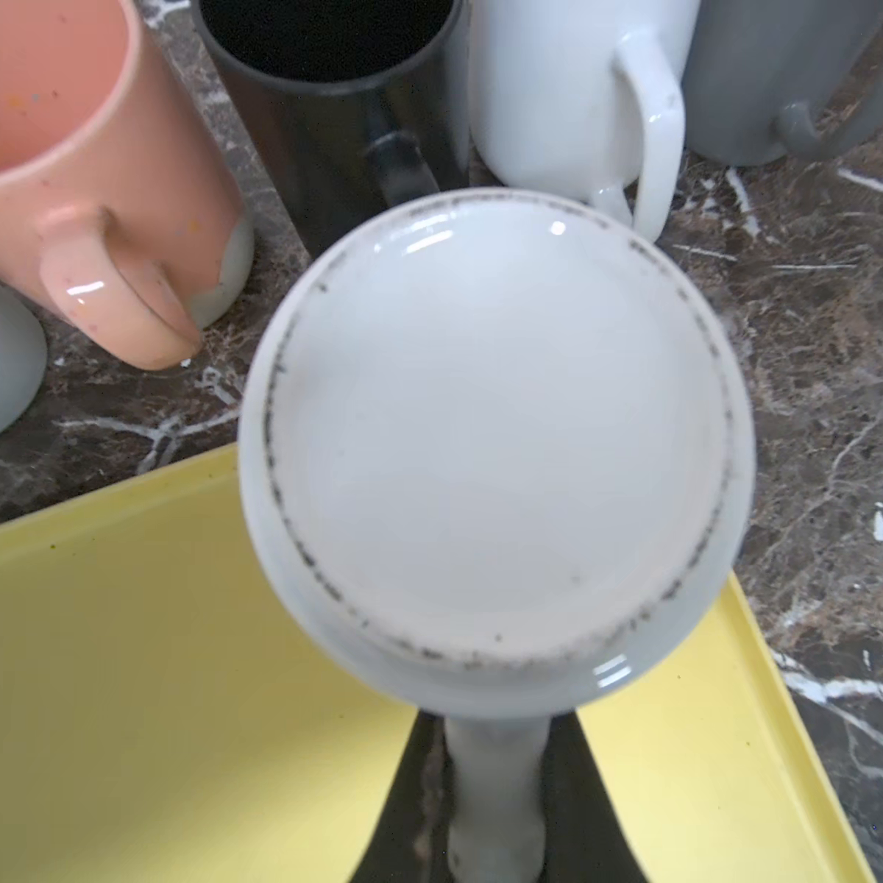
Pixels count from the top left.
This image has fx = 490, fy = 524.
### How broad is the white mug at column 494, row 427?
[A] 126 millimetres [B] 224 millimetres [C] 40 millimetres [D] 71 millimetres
[D]

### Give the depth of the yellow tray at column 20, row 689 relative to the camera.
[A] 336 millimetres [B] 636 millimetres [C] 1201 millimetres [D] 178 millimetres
[D]

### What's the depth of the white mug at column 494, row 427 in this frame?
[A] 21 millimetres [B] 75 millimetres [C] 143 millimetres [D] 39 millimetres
[B]

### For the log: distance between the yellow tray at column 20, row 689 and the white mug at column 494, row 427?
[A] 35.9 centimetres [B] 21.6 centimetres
[B]

